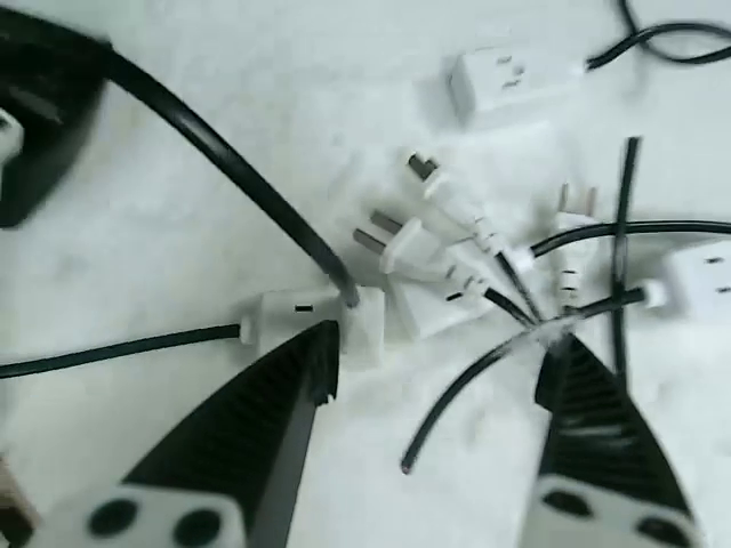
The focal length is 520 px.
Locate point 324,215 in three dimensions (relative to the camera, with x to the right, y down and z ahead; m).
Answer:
(-0.015, -0.023, 0.234)

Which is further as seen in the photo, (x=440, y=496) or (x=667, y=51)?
(x=667, y=51)

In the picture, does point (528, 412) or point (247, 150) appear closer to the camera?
point (528, 412)

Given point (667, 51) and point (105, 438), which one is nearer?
point (105, 438)

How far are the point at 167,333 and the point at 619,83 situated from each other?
0.785 feet

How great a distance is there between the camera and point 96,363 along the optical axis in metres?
0.211

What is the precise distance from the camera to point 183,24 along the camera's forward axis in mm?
277

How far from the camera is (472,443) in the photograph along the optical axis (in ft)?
0.658

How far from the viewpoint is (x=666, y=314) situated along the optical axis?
206 mm

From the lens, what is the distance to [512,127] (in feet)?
0.806

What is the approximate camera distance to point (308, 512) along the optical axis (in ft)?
0.633

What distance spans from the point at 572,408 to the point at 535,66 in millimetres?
183

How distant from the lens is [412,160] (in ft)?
0.745

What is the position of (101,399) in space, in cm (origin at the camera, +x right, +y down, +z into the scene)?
(-10.2, 5.2, 20.7)

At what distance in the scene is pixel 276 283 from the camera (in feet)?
0.729

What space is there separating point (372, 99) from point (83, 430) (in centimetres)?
19.3

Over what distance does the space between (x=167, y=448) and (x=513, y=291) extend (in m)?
0.147

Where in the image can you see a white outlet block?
[306,323]

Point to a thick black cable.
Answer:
[218,154]
